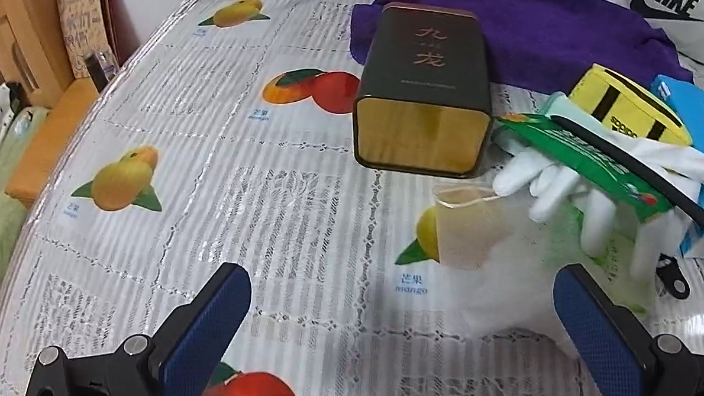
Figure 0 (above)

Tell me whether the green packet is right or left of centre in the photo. right
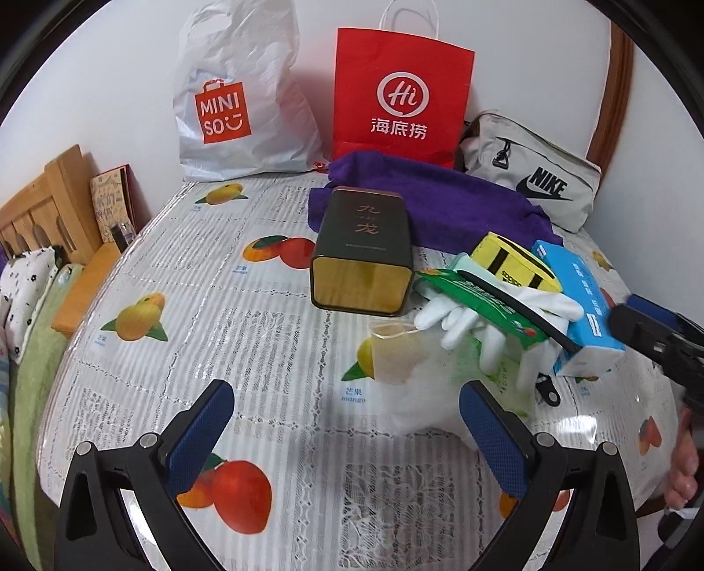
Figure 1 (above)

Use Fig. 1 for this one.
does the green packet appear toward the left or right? right
